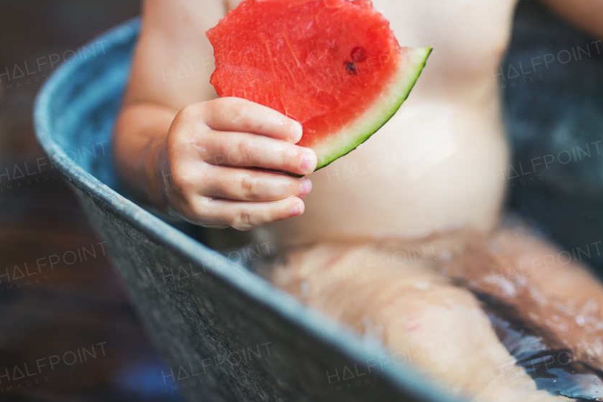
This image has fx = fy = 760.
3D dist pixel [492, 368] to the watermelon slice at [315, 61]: 18.0 centimetres
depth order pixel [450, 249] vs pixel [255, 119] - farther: pixel [450, 249]
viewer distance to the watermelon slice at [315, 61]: 36.7 centimetres
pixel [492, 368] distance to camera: 39.1 centimetres
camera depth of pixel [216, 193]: 35.0 centimetres
